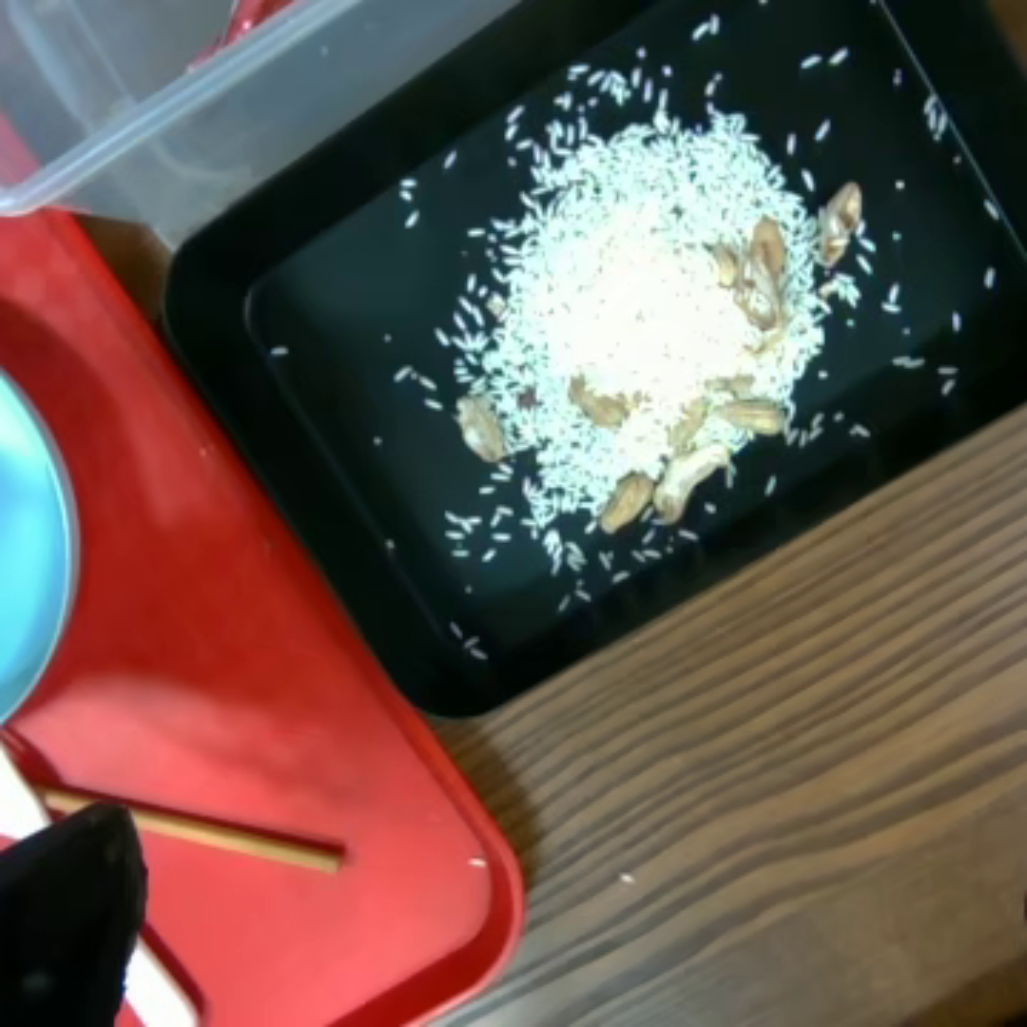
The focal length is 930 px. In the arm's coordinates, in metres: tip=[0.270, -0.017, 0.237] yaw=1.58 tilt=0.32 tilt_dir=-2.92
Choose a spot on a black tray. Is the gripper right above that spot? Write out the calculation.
Black tray: pixel (303, 280)
Spot straight below the gripper: (635, 533)
Error right in the image ≈ -0.122 m
Error up in the image ≈ 0.091 m
Image right, in the arm's axes = (cos(yaw), sin(yaw)) = (cos(1.58), sin(1.58)) = (-0.009, 1.000)
Image up, in the arm's axes = (-sin(yaw), cos(yaw)) = (-1.000, -0.009)
Move = error right × image right + error up × image up = -0.122 × (-0.009, 1.000) + 0.091 × (-1.000, -0.009) = (-0.090, -0.123) m
New position = tip + move = (0.270, -0.017) + (-0.090, -0.123) = (0.180, -0.140) m
Distance to move = √((-0.090)² + (-0.123)²) = 0.152 m
Lined up (within 0.02 m)? 0.152 ≥ 0.02, so no
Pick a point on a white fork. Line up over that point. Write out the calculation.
White fork: pixel (7, 803)
Spot straight below the gripper: (635, 533)
Error right in the image ≈ -0.249 m
Error up in the image ≈ -0.113 m
Image right, in the arm's axes = (cos(yaw), sin(yaw)) = (cos(1.58), sin(1.58)) = (-0.009, 1.000)
Image up, in the arm's axes = (-sin(yaw), cos(yaw)) = (-1.000, -0.009)
Move = error right × image right + error up × image up = -0.249 × (-0.009, 1.000) + (-0.113) × (-1.000, -0.009) = (0.115, -0.248) m
New position = tip + move = (0.270, -0.017) + (0.115, -0.248) = (0.385, -0.265) m
Distance to move = √(0.115² + (-0.248)²) = 0.273 m
Already lined up (within 0.02 m)? 0.273 ≥ 0.02, so no
